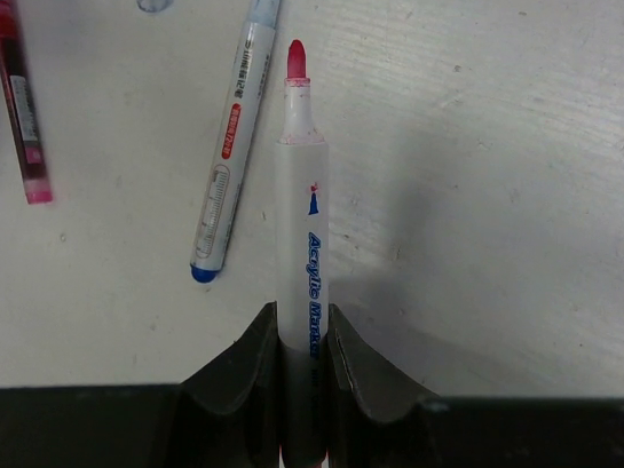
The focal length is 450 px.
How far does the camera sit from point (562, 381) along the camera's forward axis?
127 millimetres

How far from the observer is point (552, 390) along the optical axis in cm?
12.9

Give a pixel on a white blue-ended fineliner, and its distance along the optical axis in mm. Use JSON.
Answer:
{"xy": [232, 145], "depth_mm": 153}

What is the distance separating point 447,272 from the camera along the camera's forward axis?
0.137 metres

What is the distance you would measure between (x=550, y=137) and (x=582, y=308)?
0.048 meters

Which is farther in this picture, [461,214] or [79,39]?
[79,39]

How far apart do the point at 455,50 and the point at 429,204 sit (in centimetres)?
4.4

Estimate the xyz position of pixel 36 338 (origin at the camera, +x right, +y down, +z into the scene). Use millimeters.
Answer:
(-144, 54, 229)

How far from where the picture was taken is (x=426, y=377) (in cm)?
14.4

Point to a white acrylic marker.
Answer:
(300, 214)

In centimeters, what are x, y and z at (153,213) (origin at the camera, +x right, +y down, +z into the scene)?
(-6.5, -0.8, 18.4)

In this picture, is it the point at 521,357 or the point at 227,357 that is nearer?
the point at 227,357

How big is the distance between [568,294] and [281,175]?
88 mm

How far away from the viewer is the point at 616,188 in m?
0.117

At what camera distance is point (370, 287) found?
14.8 cm

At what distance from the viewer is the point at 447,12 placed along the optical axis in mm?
129

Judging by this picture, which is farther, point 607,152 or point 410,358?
point 410,358

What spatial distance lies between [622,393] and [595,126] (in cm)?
7.2

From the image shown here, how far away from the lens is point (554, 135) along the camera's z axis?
121 millimetres
